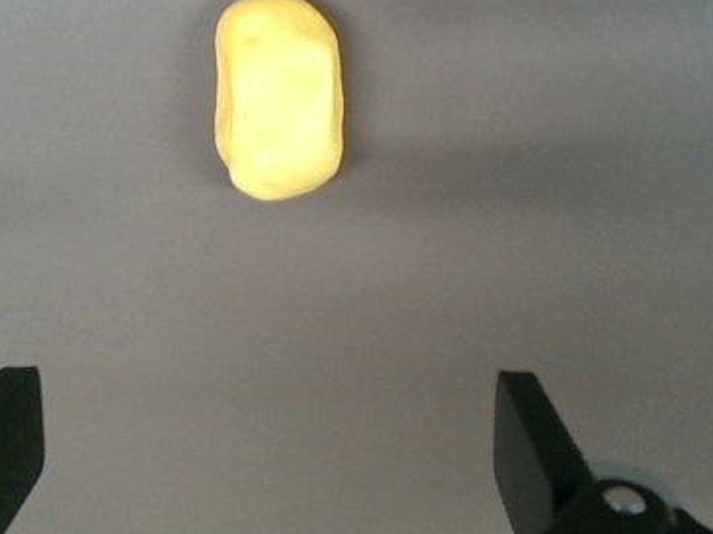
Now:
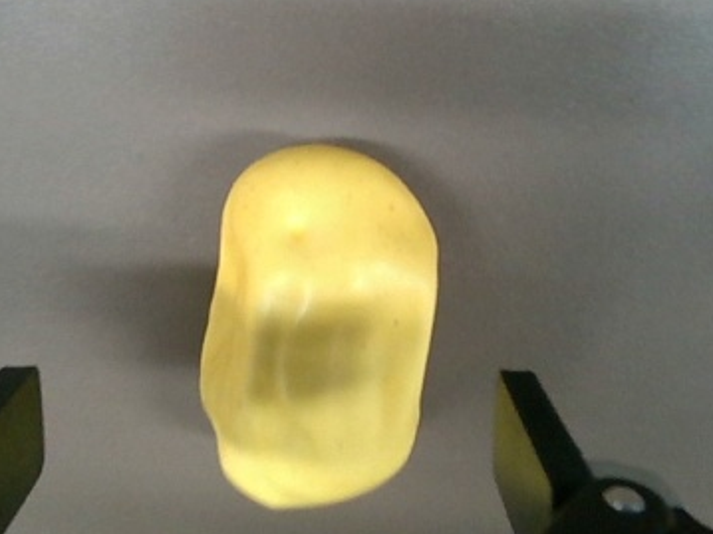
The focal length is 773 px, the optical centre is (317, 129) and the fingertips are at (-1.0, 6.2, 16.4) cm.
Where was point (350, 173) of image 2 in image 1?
[279, 1]
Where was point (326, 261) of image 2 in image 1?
[269, 48]
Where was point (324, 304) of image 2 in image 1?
[271, 71]
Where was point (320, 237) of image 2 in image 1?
[264, 36]
